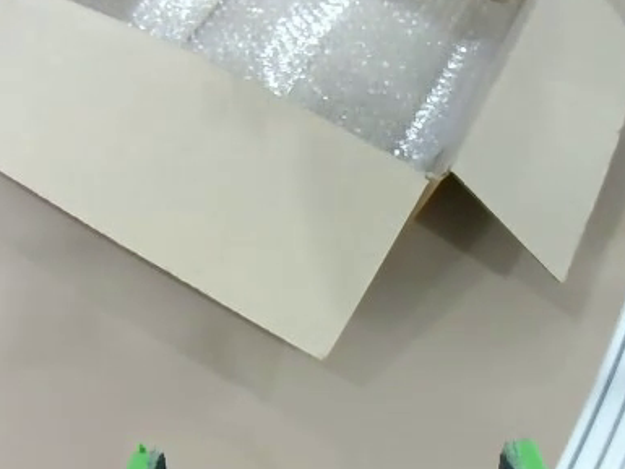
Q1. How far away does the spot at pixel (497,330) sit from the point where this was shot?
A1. It's roughly 16.5 in from the lens.

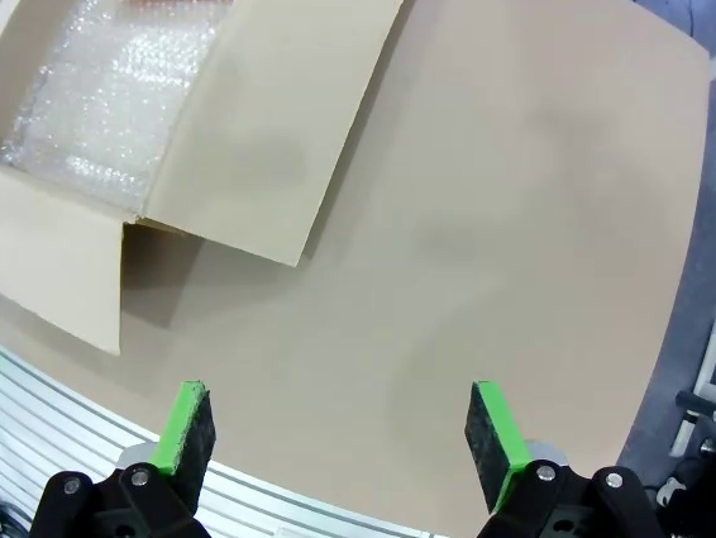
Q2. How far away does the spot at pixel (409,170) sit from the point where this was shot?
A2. It's roughly 15.2 in from the lens.

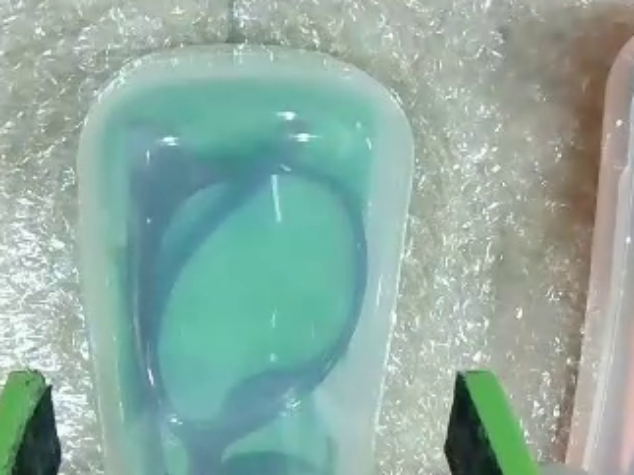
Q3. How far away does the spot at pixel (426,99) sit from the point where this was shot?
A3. It's roughly 5.7 in from the lens.

